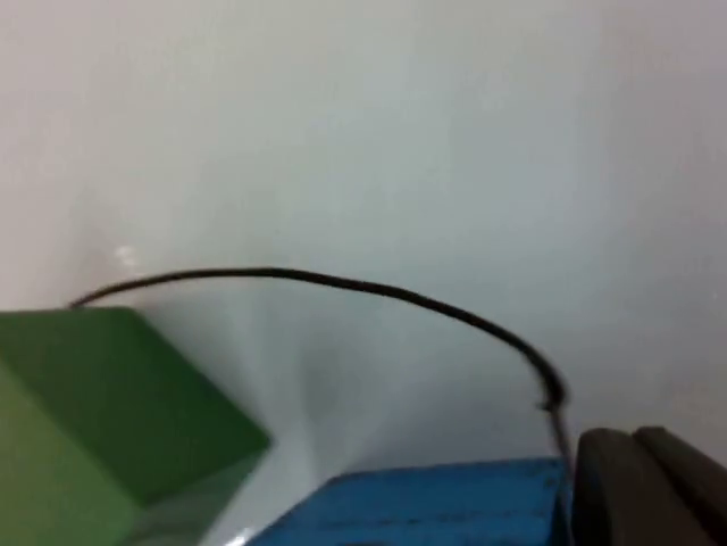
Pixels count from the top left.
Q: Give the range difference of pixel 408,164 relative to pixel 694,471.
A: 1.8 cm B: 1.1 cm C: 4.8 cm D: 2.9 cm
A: C
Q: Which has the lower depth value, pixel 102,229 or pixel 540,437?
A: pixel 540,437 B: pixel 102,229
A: A
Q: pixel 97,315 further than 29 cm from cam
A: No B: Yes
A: A
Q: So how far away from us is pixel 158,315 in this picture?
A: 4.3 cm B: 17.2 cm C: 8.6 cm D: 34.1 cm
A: B
